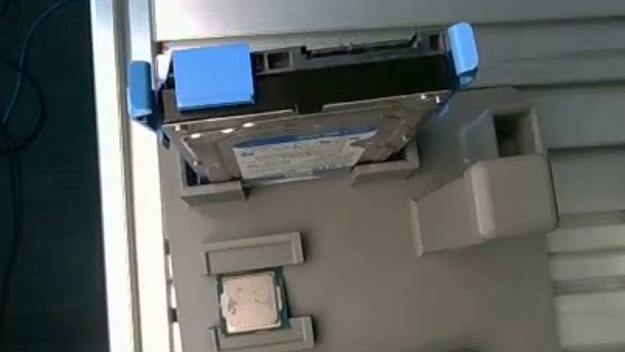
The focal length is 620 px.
Input: The disk stays put; to reach it, must the grey holder tray at (455, 321) move farther from the camera or closer to it?
Output: closer
Input: In the wrist camera image, which vertical direction is the grey holder tray at (455, 321) from the disk? Reply with down or up.
Output: down
Input: The processor chip stays where it is. Does the grey holder tray at (455, 321) need to be moved left or right to reach it?
Output: left
Input: Toward the disk, does the processor chip need to move up or down in the image?
Output: up
Input: Is the processor chip slimmer than 3 inches? Reply YES or NO.
Output: YES
Input: Moving the grey holder tray at (455, 321) toward the disk: is that a move to the left or to the right in this view?
Output: left
Input: The disk is fixed. To meet it, should the processor chip go farther from the camera or closer to the camera? Reply with one of those two words.
Output: closer
